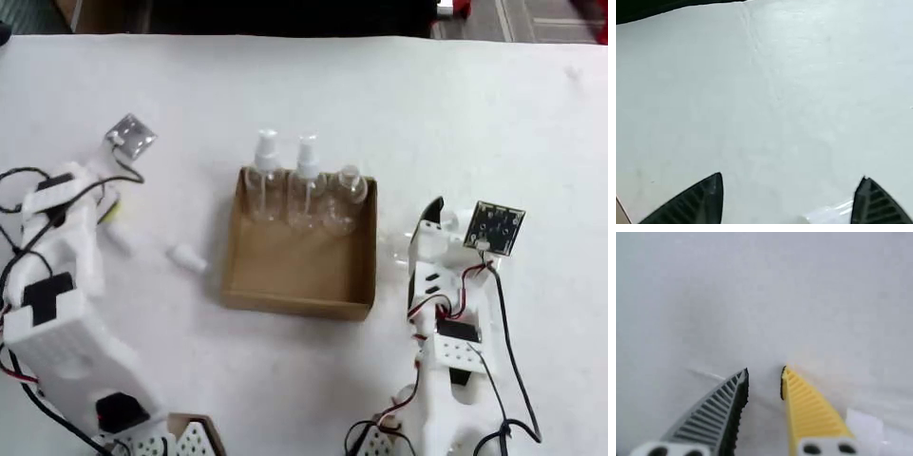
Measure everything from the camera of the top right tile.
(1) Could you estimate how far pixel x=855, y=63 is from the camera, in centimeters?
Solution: 34.5 centimeters
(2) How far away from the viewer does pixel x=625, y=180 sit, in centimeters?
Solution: 24.9 centimeters
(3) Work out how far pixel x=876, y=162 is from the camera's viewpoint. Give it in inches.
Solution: 10.2 inches
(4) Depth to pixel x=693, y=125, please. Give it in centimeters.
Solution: 29.0 centimeters
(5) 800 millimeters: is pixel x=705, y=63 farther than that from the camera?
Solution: nope
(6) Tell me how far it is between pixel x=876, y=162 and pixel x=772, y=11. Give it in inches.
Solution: 9.3 inches
